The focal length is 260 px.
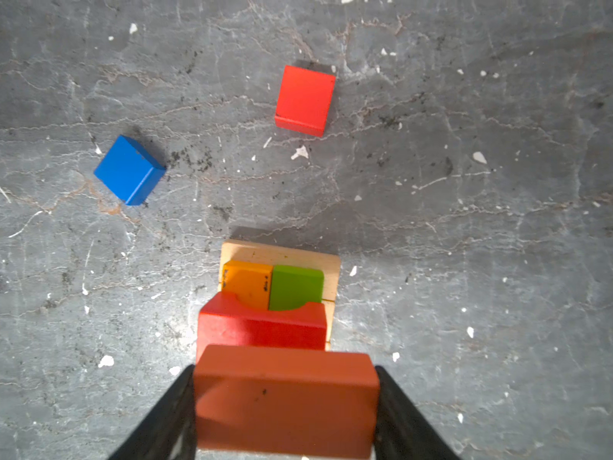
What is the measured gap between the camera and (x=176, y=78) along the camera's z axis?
0.533 feet

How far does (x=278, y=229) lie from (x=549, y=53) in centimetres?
18.9

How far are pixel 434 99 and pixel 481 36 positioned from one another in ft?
0.137

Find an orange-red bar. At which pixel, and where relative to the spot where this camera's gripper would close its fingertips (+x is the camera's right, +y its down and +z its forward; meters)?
[285,397], offset (0.002, -0.001, -0.012)

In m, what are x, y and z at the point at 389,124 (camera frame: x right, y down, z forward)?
(0.051, -0.062, 0.167)

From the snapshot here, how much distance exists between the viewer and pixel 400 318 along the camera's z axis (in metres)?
0.177

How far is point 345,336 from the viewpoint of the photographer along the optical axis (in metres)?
0.178

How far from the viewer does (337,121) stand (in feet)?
0.545

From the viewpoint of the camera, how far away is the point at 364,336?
178mm

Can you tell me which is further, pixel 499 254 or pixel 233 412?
pixel 499 254

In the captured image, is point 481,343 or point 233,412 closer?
point 233,412

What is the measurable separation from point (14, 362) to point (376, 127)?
1.008 feet

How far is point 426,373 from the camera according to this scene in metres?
0.181

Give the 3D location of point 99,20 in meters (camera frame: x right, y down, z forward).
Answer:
(-0.136, -0.129, 0.159)

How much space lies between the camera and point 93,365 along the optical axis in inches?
7.02

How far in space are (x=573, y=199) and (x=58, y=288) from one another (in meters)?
0.348

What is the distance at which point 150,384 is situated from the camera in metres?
0.180
